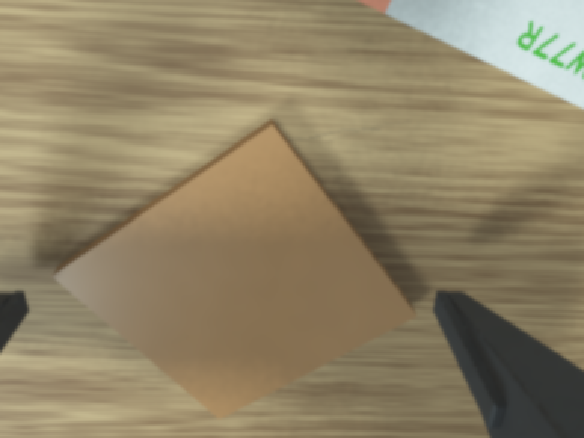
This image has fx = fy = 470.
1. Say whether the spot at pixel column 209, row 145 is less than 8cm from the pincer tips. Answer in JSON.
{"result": true}
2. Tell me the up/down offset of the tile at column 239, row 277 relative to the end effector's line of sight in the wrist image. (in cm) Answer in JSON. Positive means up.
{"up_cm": 0.4}
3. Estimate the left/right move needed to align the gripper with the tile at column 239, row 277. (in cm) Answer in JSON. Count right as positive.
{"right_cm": 0.2}
